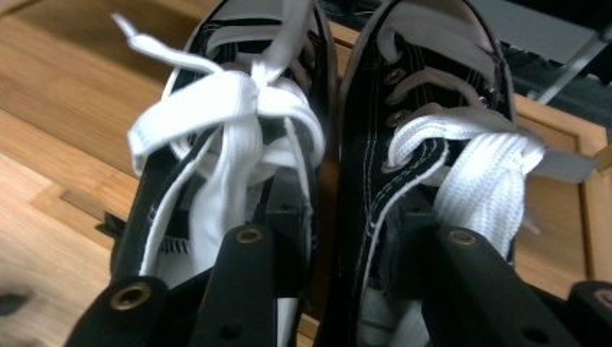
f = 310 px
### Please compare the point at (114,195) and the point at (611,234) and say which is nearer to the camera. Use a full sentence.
Of the point at (114,195) and the point at (611,234), the lower depth value goes to the point at (114,195).

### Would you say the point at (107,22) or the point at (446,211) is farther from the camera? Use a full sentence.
In this photo, of the point at (107,22) and the point at (446,211), the more distant one is the point at (107,22).

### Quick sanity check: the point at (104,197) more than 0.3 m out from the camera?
no

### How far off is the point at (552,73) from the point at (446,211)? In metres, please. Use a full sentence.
The point at (446,211) and the point at (552,73) are 2.064 m apart.

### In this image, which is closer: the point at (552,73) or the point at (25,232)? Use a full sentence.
Of the point at (552,73) and the point at (25,232), the one in front from the camera's view is the point at (25,232).

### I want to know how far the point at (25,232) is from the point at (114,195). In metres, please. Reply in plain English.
Straight-line distance, the point at (25,232) to the point at (114,195): 0.264 m.

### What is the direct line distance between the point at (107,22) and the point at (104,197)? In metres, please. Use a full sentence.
As the crow flies, the point at (107,22) to the point at (104,197) is 0.167 m.

